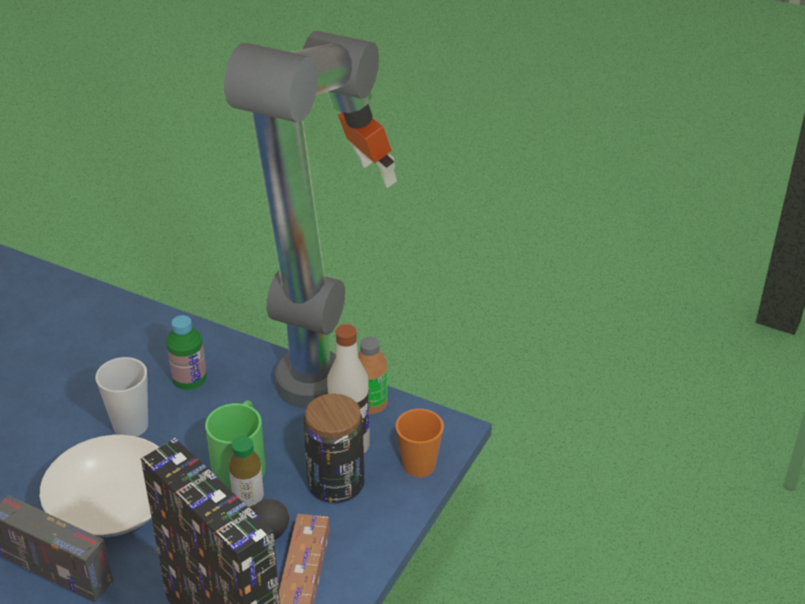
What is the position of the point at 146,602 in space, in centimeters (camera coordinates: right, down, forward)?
(-34.9, 41.0, 178.4)

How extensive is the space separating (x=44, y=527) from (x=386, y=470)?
1.656ft

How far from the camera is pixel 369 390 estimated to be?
2.027m

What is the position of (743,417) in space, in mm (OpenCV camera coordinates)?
(810, 274, 3111)

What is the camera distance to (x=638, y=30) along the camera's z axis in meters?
4.547

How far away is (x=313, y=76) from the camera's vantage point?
5.541 ft

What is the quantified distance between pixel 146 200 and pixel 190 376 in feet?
5.860

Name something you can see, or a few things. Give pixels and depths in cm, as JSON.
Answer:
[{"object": "ball", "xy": [272, 515], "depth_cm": 183.5}, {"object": "box", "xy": [206, 534], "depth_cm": 154.5}]

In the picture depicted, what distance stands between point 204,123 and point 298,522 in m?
2.449

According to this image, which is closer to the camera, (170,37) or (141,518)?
(141,518)

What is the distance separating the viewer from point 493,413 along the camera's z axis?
3.119 m

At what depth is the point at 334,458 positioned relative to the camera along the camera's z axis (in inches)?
72.92

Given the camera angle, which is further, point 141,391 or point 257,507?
point 141,391

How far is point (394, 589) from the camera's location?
8.946 ft

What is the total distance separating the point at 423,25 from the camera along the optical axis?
4.572 meters

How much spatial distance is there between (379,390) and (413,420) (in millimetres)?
101

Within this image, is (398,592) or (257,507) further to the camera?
(398,592)

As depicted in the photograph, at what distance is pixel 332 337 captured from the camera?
3.325 metres
